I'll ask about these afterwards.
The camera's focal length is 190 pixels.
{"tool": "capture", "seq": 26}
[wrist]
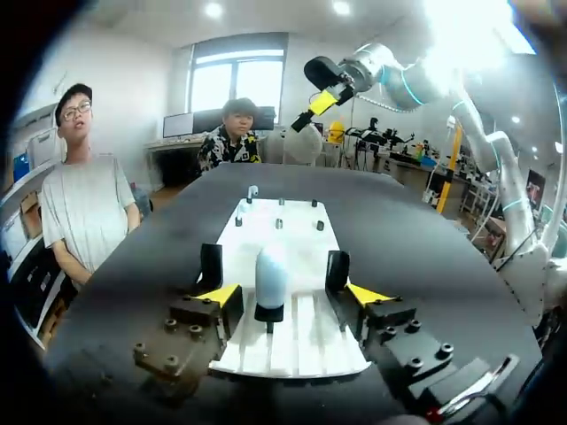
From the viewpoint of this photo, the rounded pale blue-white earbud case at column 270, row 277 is 11.8 centimeters away.
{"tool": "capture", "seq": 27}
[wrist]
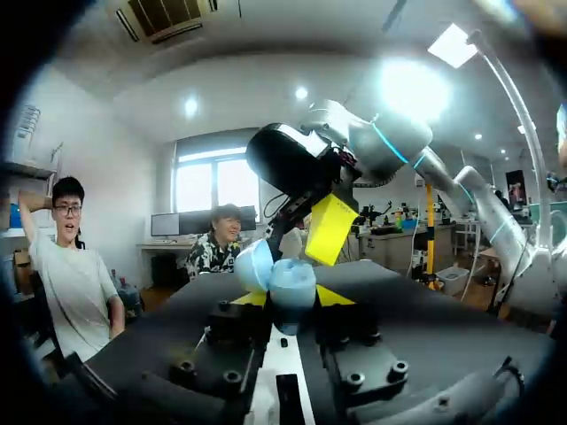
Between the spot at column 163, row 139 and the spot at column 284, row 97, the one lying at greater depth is the spot at column 163, row 139.
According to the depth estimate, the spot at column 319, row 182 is 18.6 centimeters from the camera.
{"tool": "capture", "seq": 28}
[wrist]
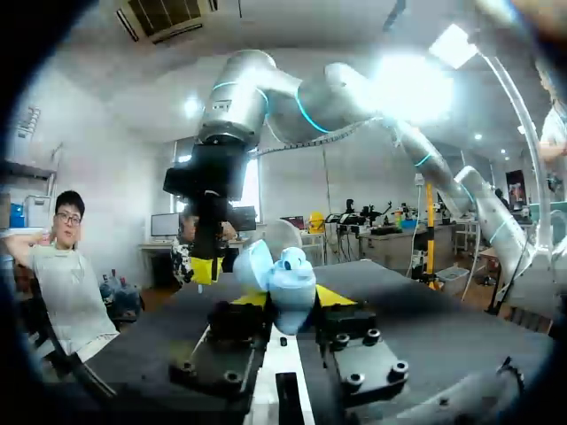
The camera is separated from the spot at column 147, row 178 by 231.6 centimeters.
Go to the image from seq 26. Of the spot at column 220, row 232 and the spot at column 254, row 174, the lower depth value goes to the spot at column 220, row 232.
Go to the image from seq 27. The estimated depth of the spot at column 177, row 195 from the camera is 274.4 centimeters.
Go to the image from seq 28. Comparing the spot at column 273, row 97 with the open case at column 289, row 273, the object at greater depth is the spot at column 273, row 97.
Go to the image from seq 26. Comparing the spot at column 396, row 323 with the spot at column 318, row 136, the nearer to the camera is the spot at column 396, row 323.
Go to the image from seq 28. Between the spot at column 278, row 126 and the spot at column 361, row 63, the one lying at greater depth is the spot at column 361, row 63.
